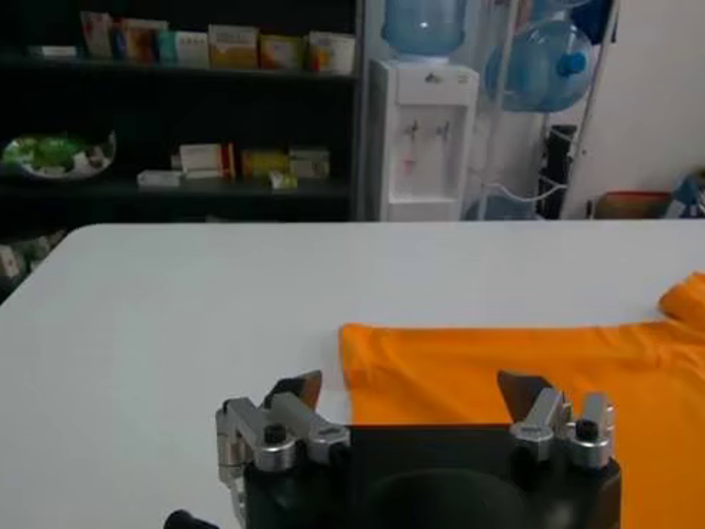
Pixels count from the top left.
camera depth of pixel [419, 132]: 4.9 feet.
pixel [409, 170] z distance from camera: 5.1 feet.
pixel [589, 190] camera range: 6.7 feet.
